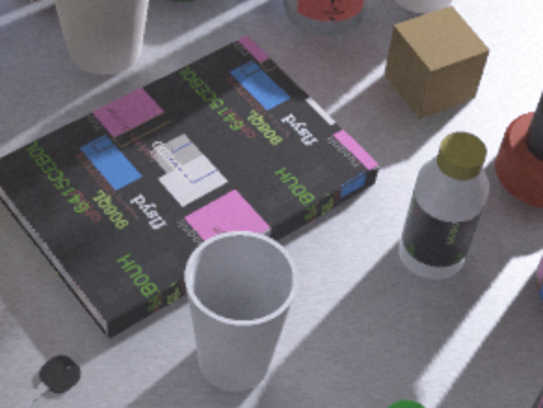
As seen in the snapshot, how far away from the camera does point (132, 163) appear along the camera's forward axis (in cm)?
84.4

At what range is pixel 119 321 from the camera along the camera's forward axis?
2.525 feet

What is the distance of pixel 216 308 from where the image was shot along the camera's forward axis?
76.1cm

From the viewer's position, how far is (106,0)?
0.85 metres

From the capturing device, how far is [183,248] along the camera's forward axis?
801 millimetres

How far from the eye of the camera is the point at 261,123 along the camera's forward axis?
2.872 feet

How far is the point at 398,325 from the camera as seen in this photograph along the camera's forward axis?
800mm

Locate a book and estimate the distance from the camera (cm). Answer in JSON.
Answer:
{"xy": [177, 179], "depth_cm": 83.7}
